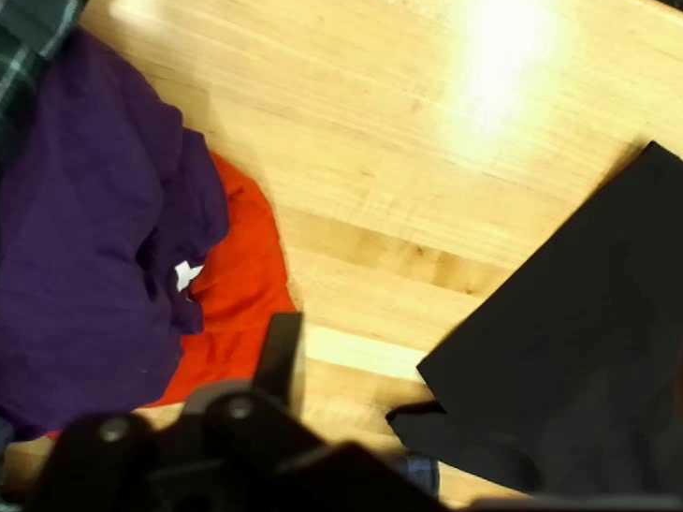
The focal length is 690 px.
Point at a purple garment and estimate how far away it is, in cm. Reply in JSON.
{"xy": [109, 196], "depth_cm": 31.0}
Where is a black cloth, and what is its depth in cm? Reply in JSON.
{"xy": [559, 420], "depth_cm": 49.1}
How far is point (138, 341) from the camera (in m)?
0.340
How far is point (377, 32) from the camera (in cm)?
37.6
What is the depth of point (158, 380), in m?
0.369
